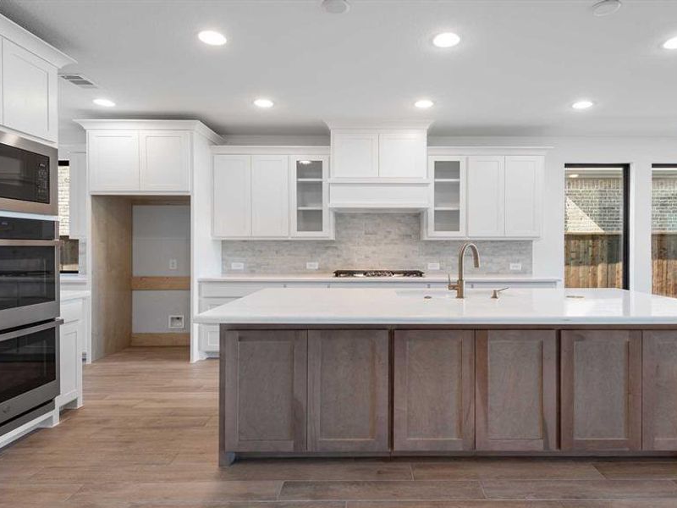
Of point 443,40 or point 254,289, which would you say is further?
point 254,289

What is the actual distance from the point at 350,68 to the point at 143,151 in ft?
7.80

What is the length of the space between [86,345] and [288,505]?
357cm

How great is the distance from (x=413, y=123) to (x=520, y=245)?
1.89 m

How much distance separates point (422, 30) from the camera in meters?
2.83

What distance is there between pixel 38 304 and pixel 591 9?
135 inches

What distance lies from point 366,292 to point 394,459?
3.42 ft

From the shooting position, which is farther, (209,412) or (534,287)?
(534,287)

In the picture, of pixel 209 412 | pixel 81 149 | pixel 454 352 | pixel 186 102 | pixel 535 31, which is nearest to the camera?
pixel 454 352

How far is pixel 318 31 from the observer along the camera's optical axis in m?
2.89

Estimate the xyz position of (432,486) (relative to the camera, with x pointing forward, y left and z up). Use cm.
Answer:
(220, -43, -106)

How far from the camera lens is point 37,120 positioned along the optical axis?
9.49 feet

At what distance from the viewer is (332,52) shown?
10.5 ft

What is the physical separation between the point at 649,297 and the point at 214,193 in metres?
4.07

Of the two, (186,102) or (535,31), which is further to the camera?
(186,102)

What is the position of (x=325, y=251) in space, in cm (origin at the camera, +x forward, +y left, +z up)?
(554, 14, 2)

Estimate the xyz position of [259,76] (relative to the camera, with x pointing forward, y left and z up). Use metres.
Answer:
(3.69, 0.58, 1.32)

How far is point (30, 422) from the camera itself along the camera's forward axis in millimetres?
2866

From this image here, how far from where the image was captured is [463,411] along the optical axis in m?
2.36

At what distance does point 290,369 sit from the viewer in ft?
7.87

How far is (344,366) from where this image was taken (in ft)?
7.84

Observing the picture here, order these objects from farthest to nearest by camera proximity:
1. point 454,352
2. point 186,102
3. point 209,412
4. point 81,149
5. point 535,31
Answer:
point 81,149
point 186,102
point 209,412
point 535,31
point 454,352

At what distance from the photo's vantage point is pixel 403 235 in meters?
5.49
